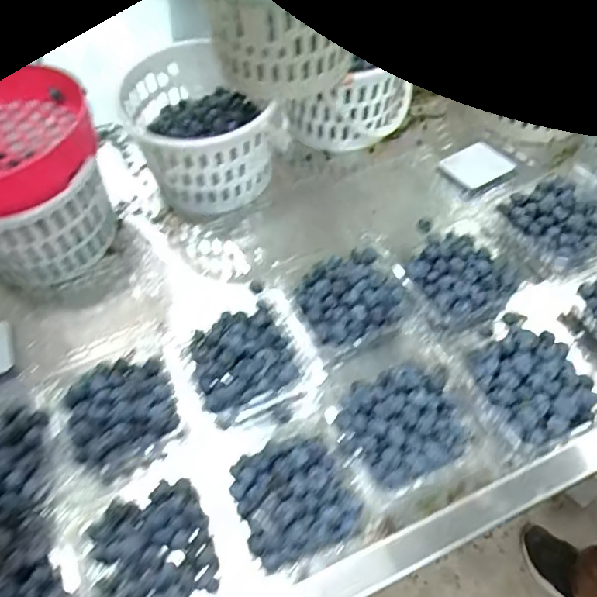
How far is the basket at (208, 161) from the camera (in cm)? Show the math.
Edges: (196, 39), (196, 216)
Actual span ≈ 21.7 cm
Span in the image = 216 - 39 = 177 px
Focal length ≈ 530 px
Depth = focal length × actual span / span in the image = 530 × 21.7 / 177 = 65.0 cm
